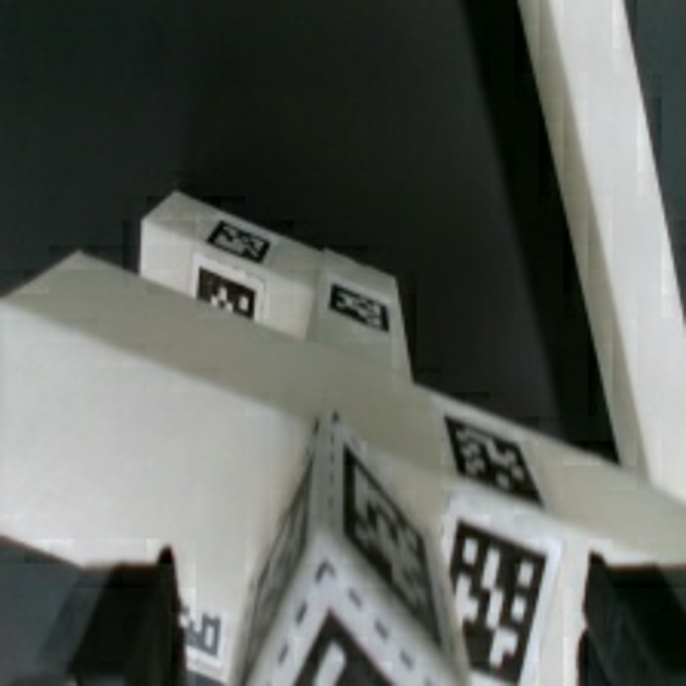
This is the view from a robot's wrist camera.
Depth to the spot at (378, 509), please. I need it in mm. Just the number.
87
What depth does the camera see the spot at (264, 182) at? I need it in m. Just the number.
0.191
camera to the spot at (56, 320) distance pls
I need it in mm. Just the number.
100
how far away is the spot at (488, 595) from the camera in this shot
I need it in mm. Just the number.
104
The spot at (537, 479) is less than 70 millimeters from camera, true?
No
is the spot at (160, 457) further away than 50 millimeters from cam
Yes
